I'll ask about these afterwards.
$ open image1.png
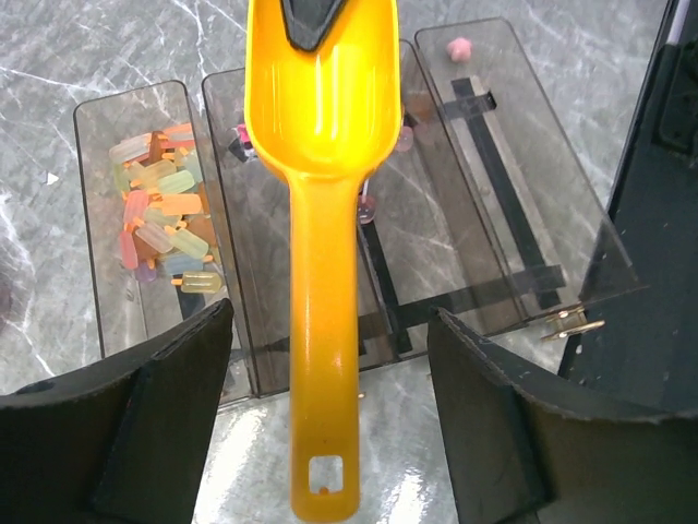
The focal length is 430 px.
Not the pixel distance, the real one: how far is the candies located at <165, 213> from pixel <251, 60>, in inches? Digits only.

7.4

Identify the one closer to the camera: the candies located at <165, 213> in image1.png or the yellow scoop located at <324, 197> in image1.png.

yellow scoop

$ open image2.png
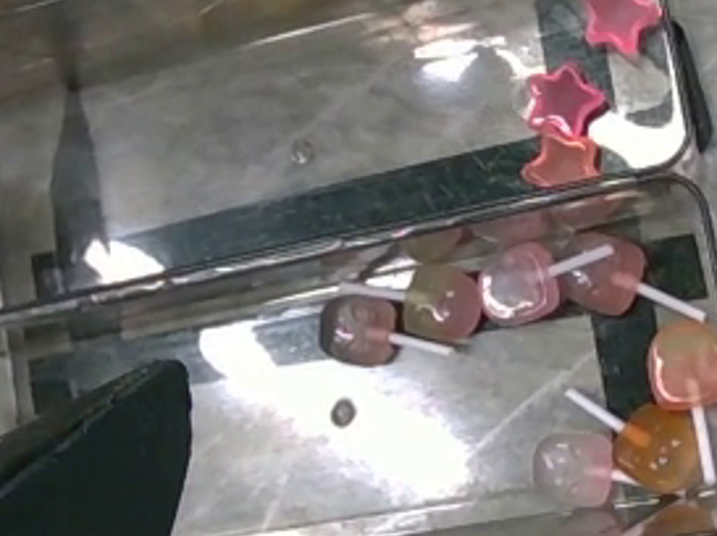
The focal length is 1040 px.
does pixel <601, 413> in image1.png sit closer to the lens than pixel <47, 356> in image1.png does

yes

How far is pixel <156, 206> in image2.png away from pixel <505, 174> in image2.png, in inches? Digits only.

4.4

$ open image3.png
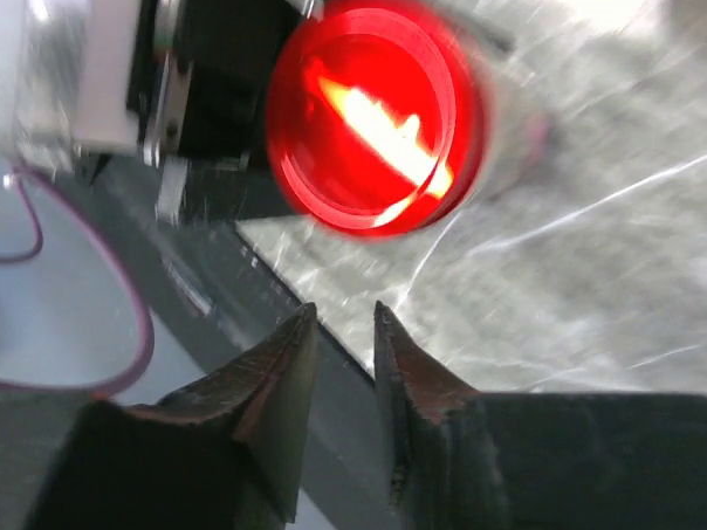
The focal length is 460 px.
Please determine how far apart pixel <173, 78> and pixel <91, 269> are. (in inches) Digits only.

13.8

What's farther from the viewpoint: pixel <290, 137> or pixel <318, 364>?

pixel <318, 364>

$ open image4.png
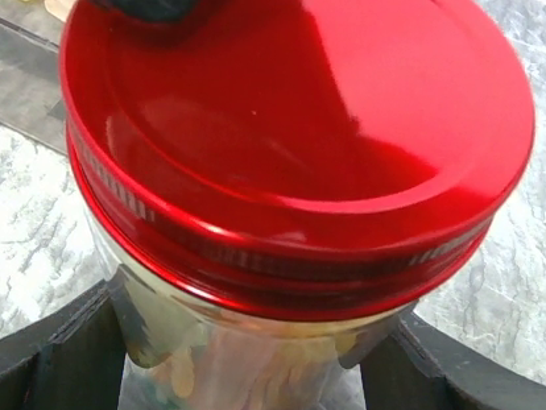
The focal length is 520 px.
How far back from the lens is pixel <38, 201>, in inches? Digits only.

7.3

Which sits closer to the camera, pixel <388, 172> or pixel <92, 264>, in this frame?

pixel <388, 172>

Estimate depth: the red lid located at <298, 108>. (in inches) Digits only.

2.7

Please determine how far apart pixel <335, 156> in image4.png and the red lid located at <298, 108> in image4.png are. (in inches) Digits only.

0.3

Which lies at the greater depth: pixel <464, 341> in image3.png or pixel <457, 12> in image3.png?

pixel <464, 341> in image3.png

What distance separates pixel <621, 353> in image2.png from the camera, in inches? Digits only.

10.8

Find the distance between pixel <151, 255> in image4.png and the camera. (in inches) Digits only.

2.6

